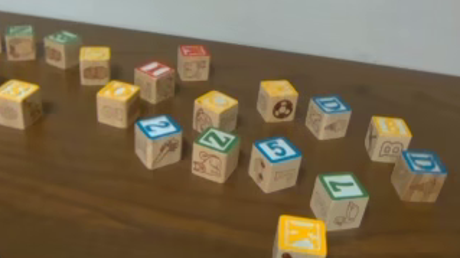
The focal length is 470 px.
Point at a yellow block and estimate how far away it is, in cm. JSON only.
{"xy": [303, 239], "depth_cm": 28.9}
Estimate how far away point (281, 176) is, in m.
0.367
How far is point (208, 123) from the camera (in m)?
0.420
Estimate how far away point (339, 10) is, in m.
0.586
